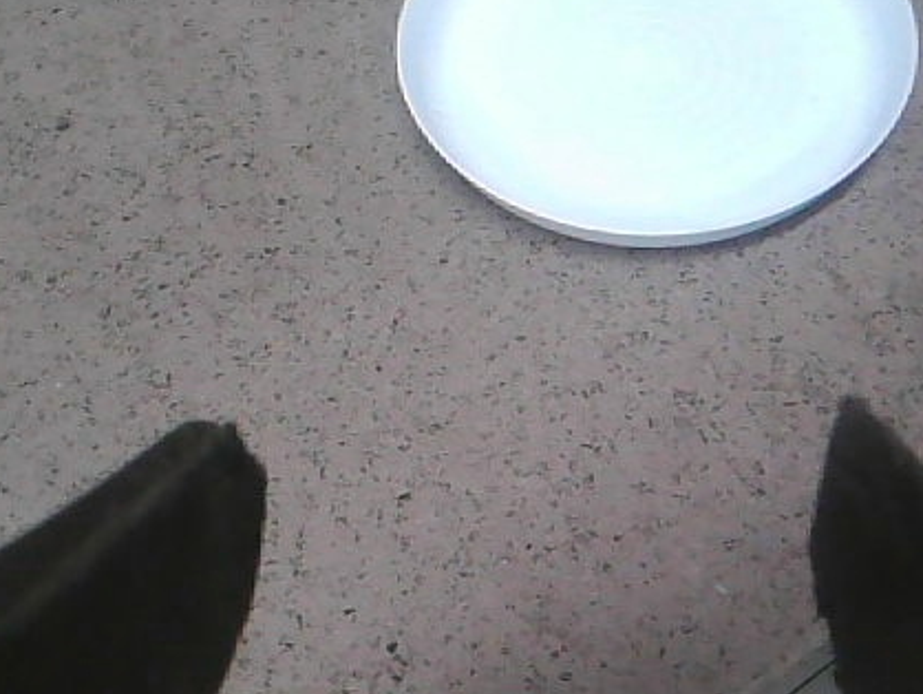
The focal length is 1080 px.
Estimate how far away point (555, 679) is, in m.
0.282
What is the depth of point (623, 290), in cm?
34.7
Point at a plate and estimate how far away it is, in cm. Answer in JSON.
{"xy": [656, 51], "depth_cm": 40.1}
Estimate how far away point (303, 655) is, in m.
0.290
